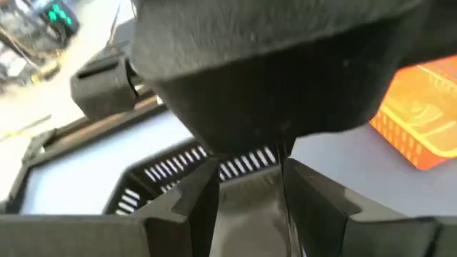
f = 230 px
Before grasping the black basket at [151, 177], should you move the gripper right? No.
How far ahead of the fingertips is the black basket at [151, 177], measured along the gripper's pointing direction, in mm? 102
